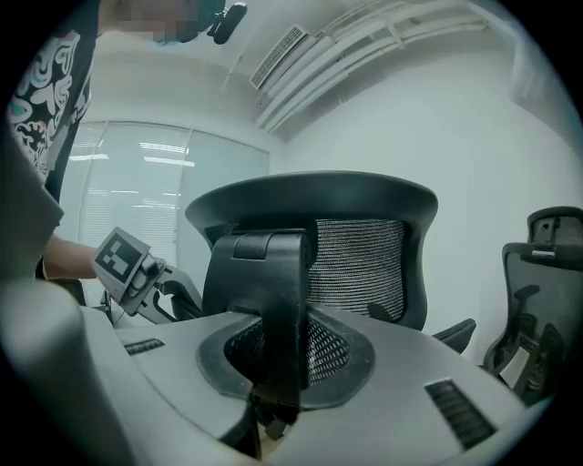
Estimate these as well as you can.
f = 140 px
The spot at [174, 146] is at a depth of 106.1 centimeters.
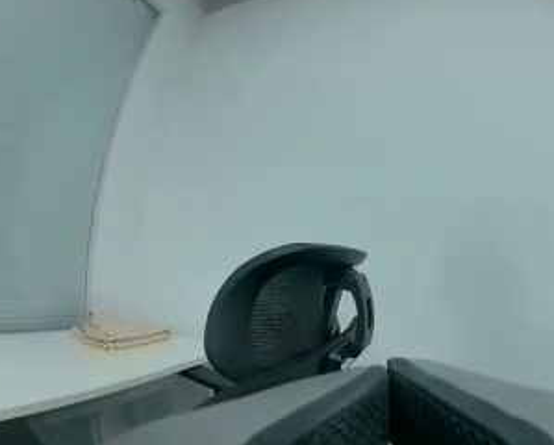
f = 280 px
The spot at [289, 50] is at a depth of 124.9 centimeters.
